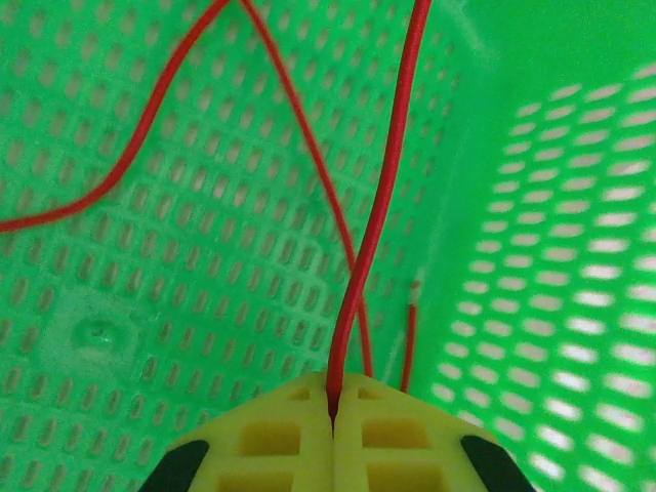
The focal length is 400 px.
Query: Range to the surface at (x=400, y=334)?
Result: 143 mm
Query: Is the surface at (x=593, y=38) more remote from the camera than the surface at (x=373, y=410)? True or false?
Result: true
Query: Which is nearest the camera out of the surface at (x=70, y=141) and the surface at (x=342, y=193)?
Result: the surface at (x=70, y=141)
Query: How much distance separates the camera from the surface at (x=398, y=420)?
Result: 72 mm
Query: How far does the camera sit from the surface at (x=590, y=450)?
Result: 92 mm
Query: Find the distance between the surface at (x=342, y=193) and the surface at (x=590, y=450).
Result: 96 mm
